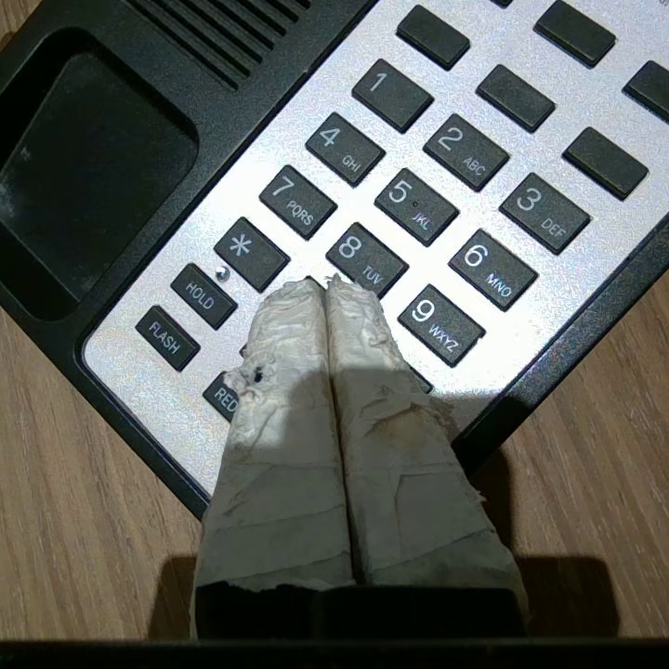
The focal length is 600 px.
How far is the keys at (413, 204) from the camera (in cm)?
12.5
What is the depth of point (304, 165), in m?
0.13
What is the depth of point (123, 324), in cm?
13.8
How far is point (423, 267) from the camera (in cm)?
12.3
